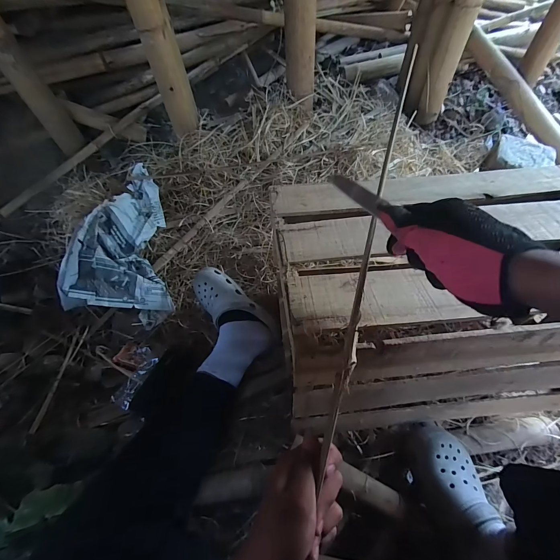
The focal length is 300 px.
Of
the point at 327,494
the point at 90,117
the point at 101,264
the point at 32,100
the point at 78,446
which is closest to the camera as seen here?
the point at 327,494

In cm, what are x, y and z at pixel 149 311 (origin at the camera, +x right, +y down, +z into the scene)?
(-34.6, 8.5, 78.7)

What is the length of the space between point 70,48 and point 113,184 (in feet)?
2.157

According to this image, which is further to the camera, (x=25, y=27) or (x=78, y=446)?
(x=25, y=27)

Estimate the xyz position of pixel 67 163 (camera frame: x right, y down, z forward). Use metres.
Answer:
(-0.756, -0.414, 1.059)

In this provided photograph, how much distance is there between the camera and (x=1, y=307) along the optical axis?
31.24 inches

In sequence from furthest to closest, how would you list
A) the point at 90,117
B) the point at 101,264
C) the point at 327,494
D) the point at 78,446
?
the point at 90,117
the point at 101,264
the point at 78,446
the point at 327,494

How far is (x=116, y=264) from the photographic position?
0.772 metres

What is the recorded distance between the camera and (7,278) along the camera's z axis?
2.742 feet

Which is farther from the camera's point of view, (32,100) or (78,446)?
(32,100)

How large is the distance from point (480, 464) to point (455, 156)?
1012 mm

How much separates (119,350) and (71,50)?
121.8 centimetres

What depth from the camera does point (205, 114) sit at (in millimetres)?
1219

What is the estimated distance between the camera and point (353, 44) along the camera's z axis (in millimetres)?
1521

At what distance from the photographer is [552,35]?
1.178 m

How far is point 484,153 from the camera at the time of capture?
110.6 centimetres

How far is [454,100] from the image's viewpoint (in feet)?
4.254

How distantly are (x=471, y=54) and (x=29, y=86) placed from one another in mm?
1586

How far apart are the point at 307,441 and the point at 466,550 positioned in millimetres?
406

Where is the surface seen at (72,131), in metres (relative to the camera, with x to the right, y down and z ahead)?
(-0.754, -0.538, 1.081)

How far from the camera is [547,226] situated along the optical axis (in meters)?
0.460

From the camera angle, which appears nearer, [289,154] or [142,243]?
[142,243]

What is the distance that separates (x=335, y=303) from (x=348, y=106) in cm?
101.6
